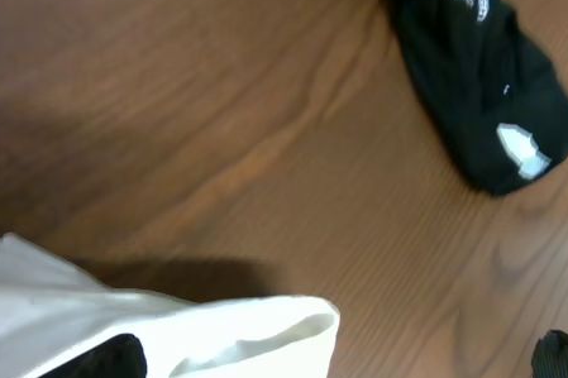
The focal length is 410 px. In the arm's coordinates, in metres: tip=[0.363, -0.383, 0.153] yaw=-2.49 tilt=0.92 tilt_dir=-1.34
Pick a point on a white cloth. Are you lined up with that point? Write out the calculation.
White cloth: at (10, 330)
Going straight down, the gripper lands at: (212, 357)
Gap right in the picture ≈ -0.083 m
Gap up in the picture ≈ 0.008 m
Picture right, in the arm's axes = (cos(yaw), sin(yaw)) = (cos(-2.49), sin(-2.49)) = (-0.795, -0.606)
Picture up, in the arm's axes = (-sin(yaw), cos(yaw)) = (0.606, -0.795)
Move = gap right × picture right + gap up × picture up = -0.083 × (-0.795, -0.606) + 0.008 × (0.606, -0.795) = (0.071, 0.044) m
Goal = tip + move = (0.363, -0.383) + (0.071, 0.044) = (0.434, -0.339) m
Distance to move = √(0.071² + 0.044²) = 0.084 m
Lined up (within 0.02 m)? 0.084 ≥ 0.02, so no
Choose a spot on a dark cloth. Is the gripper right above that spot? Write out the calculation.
Dark cloth: at (491, 92)
Going straight down, the gripper lands at: (212, 357)
Gap right in the picture ≈ 0.231 m
Gap up in the picture ≈ 0.237 m
Picture right, in the arm's axes = (cos(yaw), sin(yaw)) = (cos(-2.49), sin(-2.49)) = (-0.795, -0.606)
Picture up, in the arm's axes = (-sin(yaw), cos(yaw)) = (0.606, -0.795)
Move = gap right × picture right + gap up × picture up = 0.231 × (-0.795, -0.606) + 0.237 × (0.606, -0.795) = (-0.040, -0.328) m
Goal = tip + move = (0.363, -0.383) + (-0.040, -0.328) = (0.323, -0.711) m
Distance to move = √((-0.040)² + (-0.328)²) = 0.330 m
Lined up (within 0.02 m)? 0.330 ≥ 0.02, so no
